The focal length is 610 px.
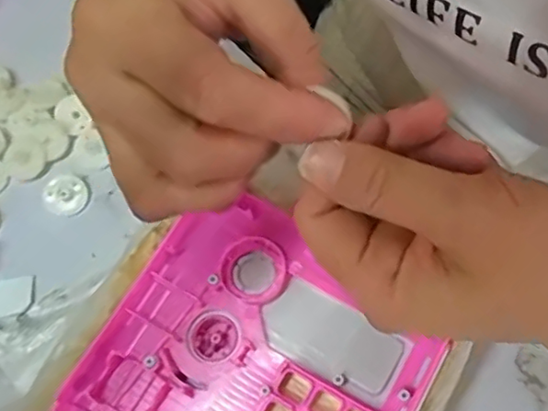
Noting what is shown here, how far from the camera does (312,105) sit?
18.5cm

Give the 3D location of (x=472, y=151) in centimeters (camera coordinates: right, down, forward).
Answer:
(7.0, -1.9, 20.8)

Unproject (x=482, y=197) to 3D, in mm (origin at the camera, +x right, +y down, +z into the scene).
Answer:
(64, -3, 179)

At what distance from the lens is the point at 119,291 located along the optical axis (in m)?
0.280

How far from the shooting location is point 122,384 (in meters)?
0.275

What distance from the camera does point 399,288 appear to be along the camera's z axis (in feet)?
0.632

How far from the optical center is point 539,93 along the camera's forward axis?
0.777 ft

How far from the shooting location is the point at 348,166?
187mm

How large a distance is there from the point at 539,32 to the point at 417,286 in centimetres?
10.6

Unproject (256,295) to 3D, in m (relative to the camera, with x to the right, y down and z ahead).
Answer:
(-0.006, 0.042, 0.283)

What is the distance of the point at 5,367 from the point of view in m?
0.300

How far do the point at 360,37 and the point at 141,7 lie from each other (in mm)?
268

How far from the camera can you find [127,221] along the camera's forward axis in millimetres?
340

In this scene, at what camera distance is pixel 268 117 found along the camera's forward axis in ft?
0.596
